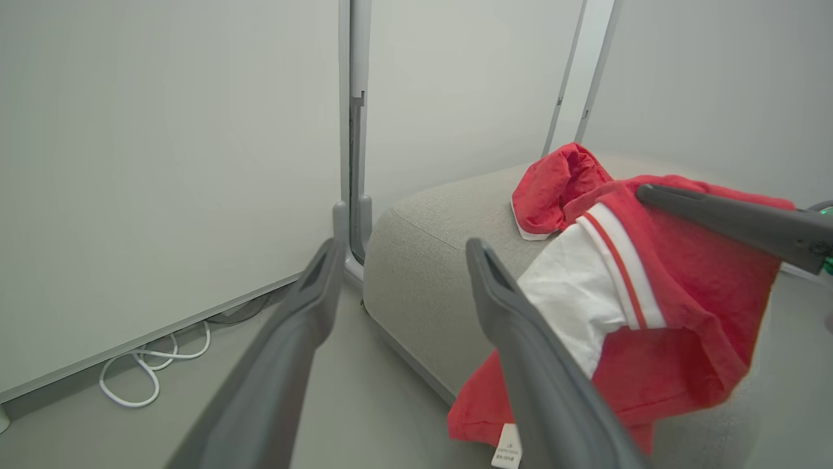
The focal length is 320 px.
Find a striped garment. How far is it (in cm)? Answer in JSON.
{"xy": [682, 306], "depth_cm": 15.2}
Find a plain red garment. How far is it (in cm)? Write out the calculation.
Pixel: (553, 182)
Endpoints: (518, 226), (591, 153)
Size in the image = sqrt((591 - 518)^2 + (226 - 153)^2) = 103 px
True size: about 13.9 cm
Depth = focal length * true size / size in the image = 320 * 13.9 / 103 = 43.2 cm
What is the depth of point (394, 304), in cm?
54.9
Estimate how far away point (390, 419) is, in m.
0.56
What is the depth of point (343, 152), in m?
0.75
